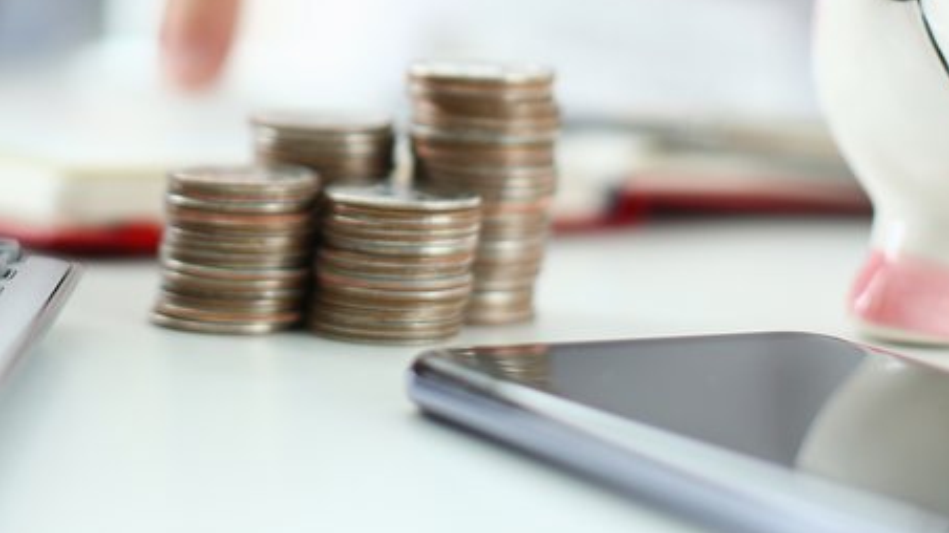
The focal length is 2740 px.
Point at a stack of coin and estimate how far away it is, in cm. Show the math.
Pixel: (494, 168)
Edge pixels: (471, 64), (521, 320)
Size in pixels = √((521 - 471)² + (320 - 64)²) = 261 px
True size ≈ 4.1 cm
Distance = focal length × true size / size in pixels = 2740 × 4.1 / 261 = 43.0 cm
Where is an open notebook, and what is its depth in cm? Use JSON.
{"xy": [137, 135], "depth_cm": 54.7}
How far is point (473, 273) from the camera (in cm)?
42.8
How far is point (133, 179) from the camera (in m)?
0.478
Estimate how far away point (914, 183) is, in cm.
42.2
